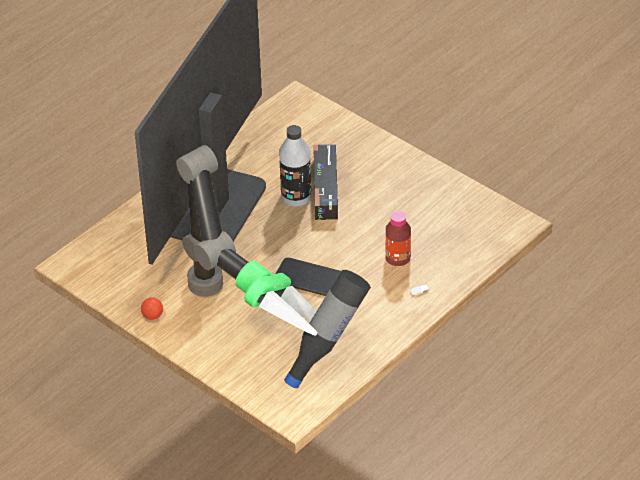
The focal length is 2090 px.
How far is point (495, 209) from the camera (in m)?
4.180
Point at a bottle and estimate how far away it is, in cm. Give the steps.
Pixel: (295, 168)
Opposite edges: (280, 165), (310, 165)
Span in the image = 310 - 280 = 30 px
Physical span ~ 6.0 cm
Distance from the camera = focal length * physical span / span in the image = 2090 * 6.0 / 30 = 418.0 cm
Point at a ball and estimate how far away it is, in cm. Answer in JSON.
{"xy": [151, 308], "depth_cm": 394.6}
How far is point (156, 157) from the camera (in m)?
3.847
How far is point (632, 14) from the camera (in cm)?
570.8
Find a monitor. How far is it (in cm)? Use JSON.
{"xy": [199, 119], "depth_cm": 401.0}
